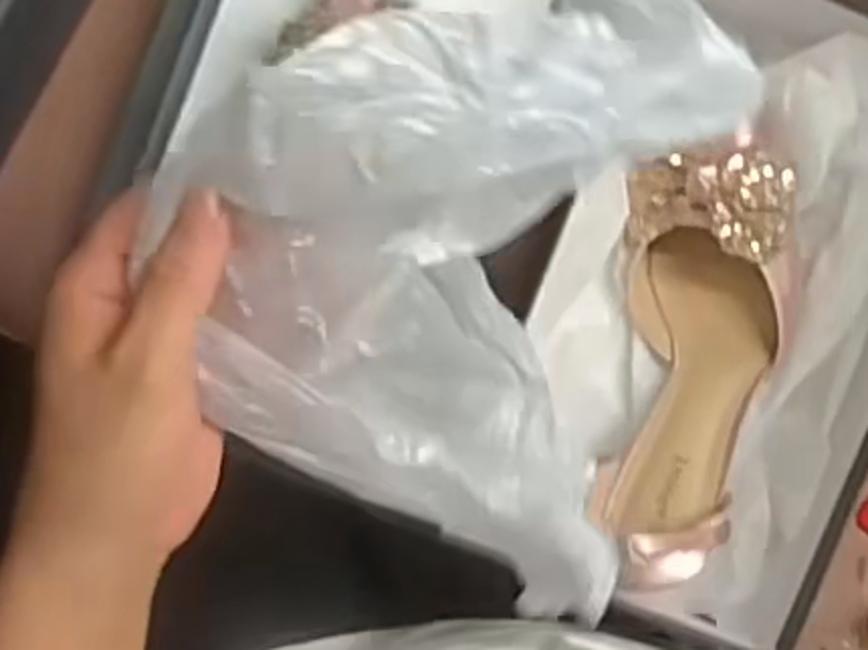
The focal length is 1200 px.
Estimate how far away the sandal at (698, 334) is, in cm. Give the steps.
Endpoints: (719, 145), (678, 584)
True size ≈ 20.7 cm
Size in the image = √((719 - 678)² + (584 - 145)²) = 441 px
Distance from the camera = focal length · true size / size in the image = 1200 · 20.7 / 441 = 56.3 cm
